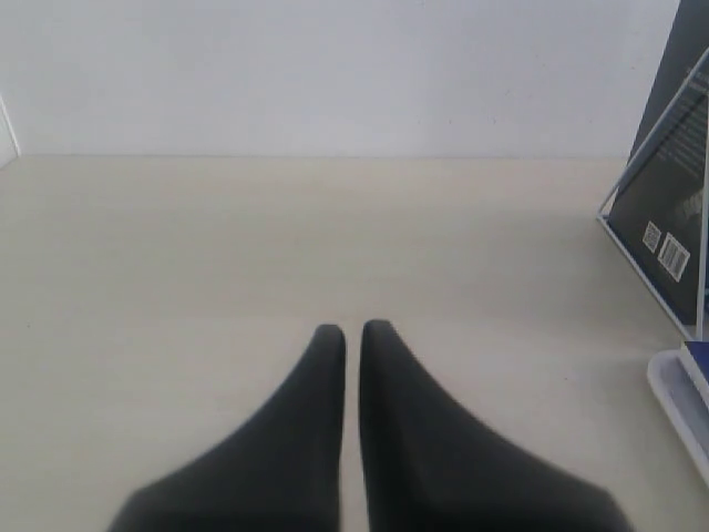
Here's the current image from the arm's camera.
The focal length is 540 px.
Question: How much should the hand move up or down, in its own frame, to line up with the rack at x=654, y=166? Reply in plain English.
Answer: The TCP, moving up or down in the gripper frame to center on the rack at x=654, y=166, needs to go 3.1 centimeters down.

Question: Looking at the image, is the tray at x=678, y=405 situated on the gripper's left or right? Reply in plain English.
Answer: To center on the tray at x=678, y=405, the arm must translate right.

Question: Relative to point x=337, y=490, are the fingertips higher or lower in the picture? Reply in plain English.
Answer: The fingertips are higher in the picture.

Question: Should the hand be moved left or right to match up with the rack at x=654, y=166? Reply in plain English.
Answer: With the gripper as reference, the rack at x=654, y=166 sits to the right.

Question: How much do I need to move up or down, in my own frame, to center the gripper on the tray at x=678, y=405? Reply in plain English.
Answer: The TCP, moving up or down in the tool frame to center on the tray at x=678, y=405, needs to go 14.3 centimeters down.

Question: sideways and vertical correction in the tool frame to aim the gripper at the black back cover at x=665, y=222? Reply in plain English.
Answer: To line the gripper up with the black back cover at x=665, y=222 in its own frame, it should move 24.7 centimeters right and 6.7 centimeters down.

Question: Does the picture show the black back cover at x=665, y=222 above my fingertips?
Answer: Yes.

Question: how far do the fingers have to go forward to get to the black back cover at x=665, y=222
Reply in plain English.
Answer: The black back cover at x=665, y=222 lies ahead of the gripper tips, along the gripper axis, by 31.5 centimeters.

